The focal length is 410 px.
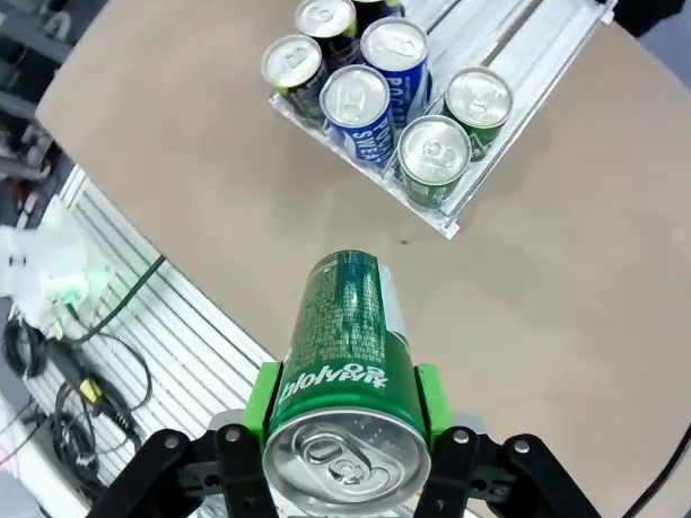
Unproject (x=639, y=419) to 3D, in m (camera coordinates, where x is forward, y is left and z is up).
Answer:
(0.364, -0.350, -0.186)

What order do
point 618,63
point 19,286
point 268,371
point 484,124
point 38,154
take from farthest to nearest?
point 38,154, point 19,286, point 618,63, point 484,124, point 268,371

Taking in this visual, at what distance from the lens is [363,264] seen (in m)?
0.188

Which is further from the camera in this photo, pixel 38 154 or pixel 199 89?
pixel 38 154

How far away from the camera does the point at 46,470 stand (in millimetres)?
614

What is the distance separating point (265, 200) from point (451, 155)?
9.31 inches

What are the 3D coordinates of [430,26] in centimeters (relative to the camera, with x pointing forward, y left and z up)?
(41.1, -9.9, 27.0)

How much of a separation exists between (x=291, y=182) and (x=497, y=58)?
0.274 meters

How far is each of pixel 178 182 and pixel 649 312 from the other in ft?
1.899

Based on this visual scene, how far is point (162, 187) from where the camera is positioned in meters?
0.470

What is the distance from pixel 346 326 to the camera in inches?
5.25

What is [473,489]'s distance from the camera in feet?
0.312

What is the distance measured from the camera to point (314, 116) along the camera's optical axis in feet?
1.282

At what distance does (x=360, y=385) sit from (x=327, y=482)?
1.20 inches

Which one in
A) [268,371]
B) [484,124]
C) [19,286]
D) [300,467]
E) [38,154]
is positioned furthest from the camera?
[38,154]

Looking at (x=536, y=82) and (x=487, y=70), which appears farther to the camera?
(x=536, y=82)

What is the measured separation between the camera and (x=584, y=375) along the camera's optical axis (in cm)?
38.0

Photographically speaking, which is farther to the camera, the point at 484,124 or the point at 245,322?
the point at 245,322

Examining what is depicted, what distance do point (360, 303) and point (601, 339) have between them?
14.31 inches

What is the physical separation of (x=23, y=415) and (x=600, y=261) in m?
1.098

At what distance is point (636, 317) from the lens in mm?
371

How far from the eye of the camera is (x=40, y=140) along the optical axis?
4.484ft

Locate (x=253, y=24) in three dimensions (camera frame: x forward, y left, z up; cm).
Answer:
(45.5, 11.7, 30.4)
